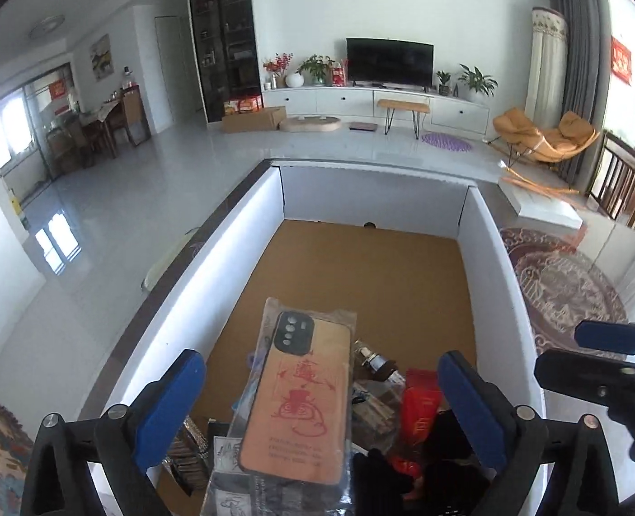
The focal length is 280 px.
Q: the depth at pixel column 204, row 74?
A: 2706 mm
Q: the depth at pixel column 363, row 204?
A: 403 mm
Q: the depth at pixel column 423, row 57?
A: 2147 mm
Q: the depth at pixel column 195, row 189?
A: 1990 mm
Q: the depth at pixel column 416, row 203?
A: 378 mm
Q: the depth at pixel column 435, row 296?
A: 317 mm
